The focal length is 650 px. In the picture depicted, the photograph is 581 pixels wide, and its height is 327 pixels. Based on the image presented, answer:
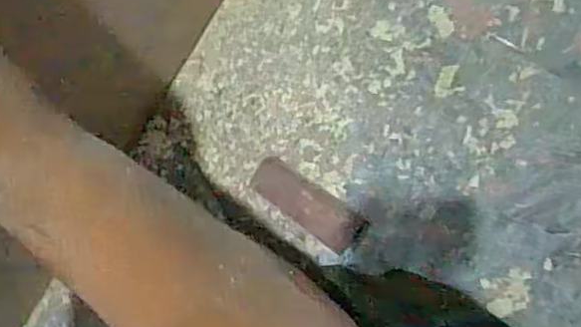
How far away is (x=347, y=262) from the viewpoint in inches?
21.72

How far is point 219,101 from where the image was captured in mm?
597

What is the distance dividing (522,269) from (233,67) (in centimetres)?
31.3

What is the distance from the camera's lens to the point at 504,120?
1.854 ft

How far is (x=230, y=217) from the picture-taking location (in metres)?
0.59

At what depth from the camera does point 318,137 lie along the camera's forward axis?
583 millimetres

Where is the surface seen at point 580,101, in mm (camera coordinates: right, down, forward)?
(252, -54, 559)

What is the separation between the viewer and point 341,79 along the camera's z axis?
0.59 meters

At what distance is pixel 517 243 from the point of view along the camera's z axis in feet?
1.79

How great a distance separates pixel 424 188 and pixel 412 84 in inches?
3.73

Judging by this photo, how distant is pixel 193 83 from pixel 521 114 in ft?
0.97

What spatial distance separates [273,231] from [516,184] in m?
0.22

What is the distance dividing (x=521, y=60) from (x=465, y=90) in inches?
2.15

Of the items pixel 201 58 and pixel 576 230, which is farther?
pixel 201 58

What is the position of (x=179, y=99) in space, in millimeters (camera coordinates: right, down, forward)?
(-101, -59, 601)

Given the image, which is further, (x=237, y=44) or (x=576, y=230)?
(x=237, y=44)

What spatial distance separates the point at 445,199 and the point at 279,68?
191 mm

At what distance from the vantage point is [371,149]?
57.6cm

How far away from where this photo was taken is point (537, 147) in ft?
1.85

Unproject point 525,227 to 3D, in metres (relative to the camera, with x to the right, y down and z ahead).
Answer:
(0.204, 0.056, 0.552)
